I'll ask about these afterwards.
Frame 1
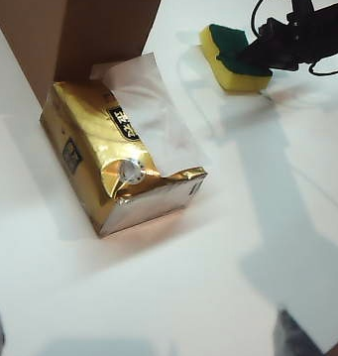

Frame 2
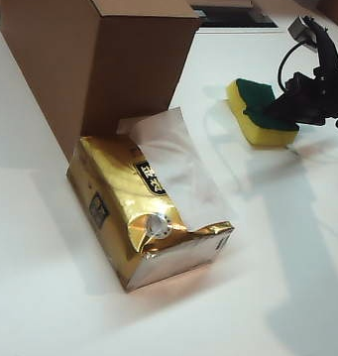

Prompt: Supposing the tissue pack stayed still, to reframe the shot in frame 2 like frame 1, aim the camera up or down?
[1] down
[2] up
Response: 1

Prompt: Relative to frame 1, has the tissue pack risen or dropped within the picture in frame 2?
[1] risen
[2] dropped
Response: 2

